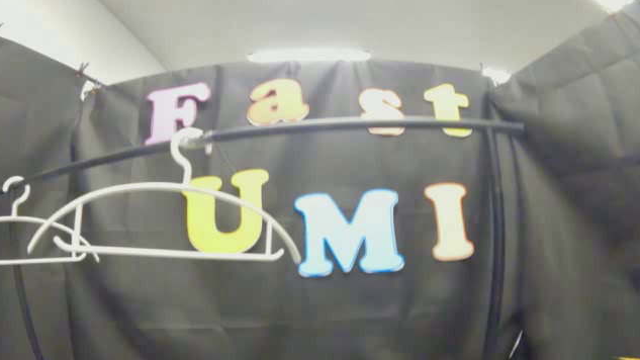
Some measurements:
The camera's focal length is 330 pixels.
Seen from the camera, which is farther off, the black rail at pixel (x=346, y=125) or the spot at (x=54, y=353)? the spot at (x=54, y=353)
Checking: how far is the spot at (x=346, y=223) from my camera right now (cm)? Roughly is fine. 108 centimetres
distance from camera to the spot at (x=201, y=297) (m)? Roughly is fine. 0.92 metres
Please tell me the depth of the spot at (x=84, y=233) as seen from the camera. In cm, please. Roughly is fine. 98 centimetres
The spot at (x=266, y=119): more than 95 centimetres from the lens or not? yes
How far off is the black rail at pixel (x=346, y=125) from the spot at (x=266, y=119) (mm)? 838 millimetres
